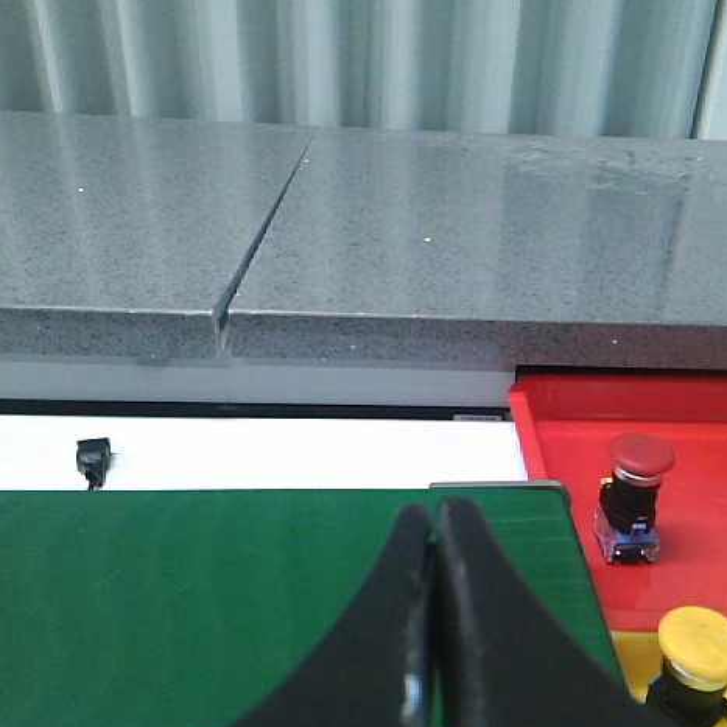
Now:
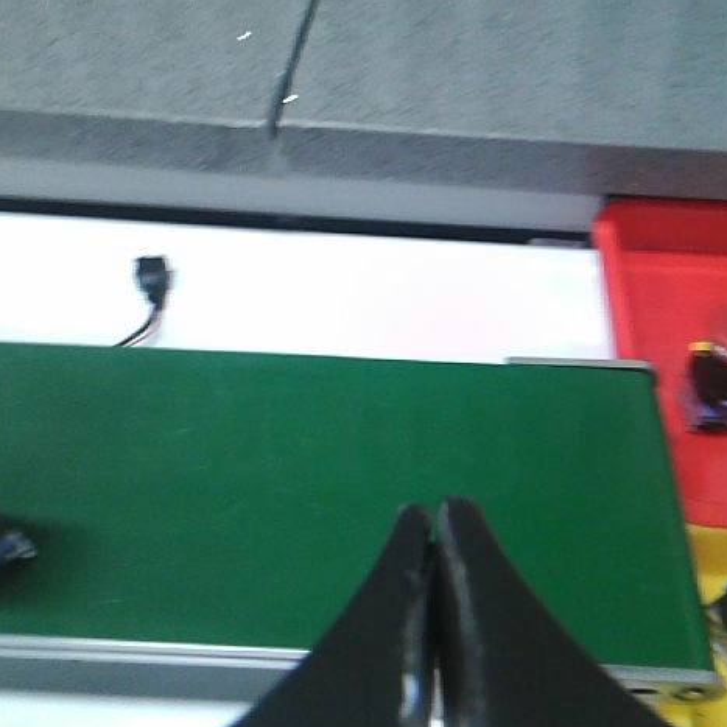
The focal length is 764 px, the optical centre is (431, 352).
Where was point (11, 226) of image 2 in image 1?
out of view
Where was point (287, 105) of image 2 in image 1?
[236, 298]
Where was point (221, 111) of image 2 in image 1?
[175, 304]
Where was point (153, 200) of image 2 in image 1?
[104, 391]
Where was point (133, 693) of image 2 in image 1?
out of view
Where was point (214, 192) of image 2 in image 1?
[162, 381]
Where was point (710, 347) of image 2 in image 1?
[615, 475]
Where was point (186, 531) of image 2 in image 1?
[114, 640]
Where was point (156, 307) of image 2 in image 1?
[93, 483]
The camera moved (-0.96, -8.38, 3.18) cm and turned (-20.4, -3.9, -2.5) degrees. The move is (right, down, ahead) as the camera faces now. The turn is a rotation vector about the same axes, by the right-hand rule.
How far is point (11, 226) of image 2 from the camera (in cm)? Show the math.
Match in image 1: out of view, so can't triangulate
Depth by eye: about 55.2 cm
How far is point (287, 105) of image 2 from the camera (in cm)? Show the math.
Match in image 1: (236, 298)
Lens distortion: small
Without the rotation = (236, 298) rotated by (20.4, 3.9, 2.5) degrees = (284, 0)
Shift in y = 0 - 105 = -105 px
Pixels from centre = 0 - 352 = -352 px
Depth = (focal length * move down - pixels from centre * move ahead) / shift = (764 * (-8.38) - (-352) * 3.18) / (-105) = (-6402.32 - (-1119.36)) / (-105) = -5282.96 / (-105) = 50.3 cm
